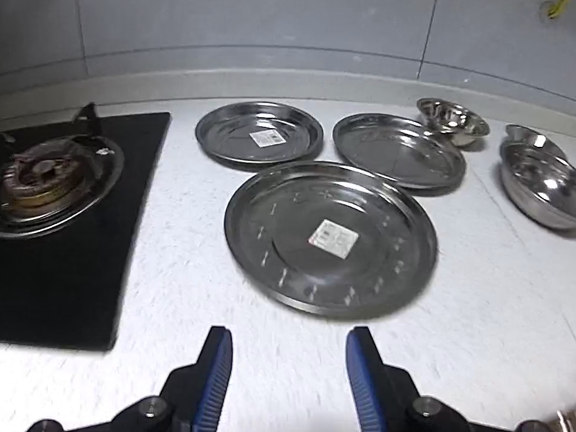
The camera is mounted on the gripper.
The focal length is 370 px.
Any idea how wide the medium plate at (333, 241) is, in mm? 208 mm
Estimate the distance that separates the medium plate at (333, 241) and the burner at (53, 181). Measure in mm. 320 mm
I want to know how far the burner at (53, 181) is from the camera. Measure in mm. 360 mm
